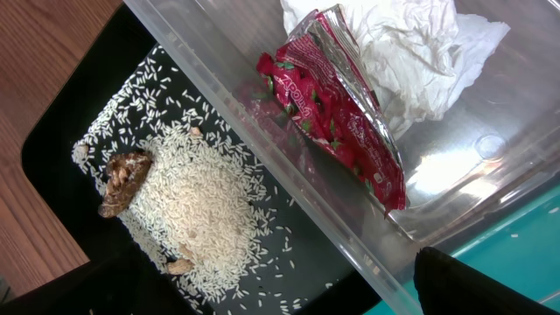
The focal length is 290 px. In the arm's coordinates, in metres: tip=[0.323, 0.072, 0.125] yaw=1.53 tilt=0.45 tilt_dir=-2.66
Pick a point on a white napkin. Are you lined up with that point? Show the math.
White napkin: at (429, 45)
Going straight down, the gripper lands at: (318, 190)
Gap right in the picture ≈ 0.067 m
Gap up in the picture ≈ 0.095 m
Picture right, in the arm's axes = (cos(yaw), sin(yaw)) = (cos(1.53), sin(1.53)) = (0.041, 0.999)
Picture up, in the arm's axes = (-sin(yaw), cos(yaw)) = (-0.999, 0.041)
Move = gap right × picture right + gap up × picture up = 0.067 × (0.041, 0.999) + 0.095 × (-0.999, 0.041) = (-0.092, 0.071) m
New position = tip + move = (0.323, 0.072) + (-0.092, 0.071) = (0.231, 0.143) m
Distance to move = √((-0.092)² + 0.071²) = 0.116 m
Lined up (within 0.02 m)? 0.116 ≥ 0.02, so no
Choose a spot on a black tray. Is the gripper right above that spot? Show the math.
Black tray: at (123, 45)
Going straight down, the gripper lands at: (318, 190)
Gap right in the picture ≈ -0.156 m
Gap up in the picture ≈ 0.115 m
Picture right, in the arm's axes = (cos(yaw), sin(yaw)) = (cos(1.53), sin(1.53)) = (0.041, 0.999)
Picture up, in the arm's axes = (-sin(yaw), cos(yaw)) = (-0.999, 0.041)
Move = gap right × picture right + gap up × picture up = -0.156 × (0.041, 0.999) + 0.115 × (-0.999, 0.041) = (-0.121, -0.151) m
New position = tip + move = (0.323, 0.072) + (-0.121, -0.151) = (0.202, -0.079) m
Distance to move = √((-0.121)² + (-0.151)²) = 0.193 m
Lined up (within 0.02 m)? 0.193 ≥ 0.02, so no
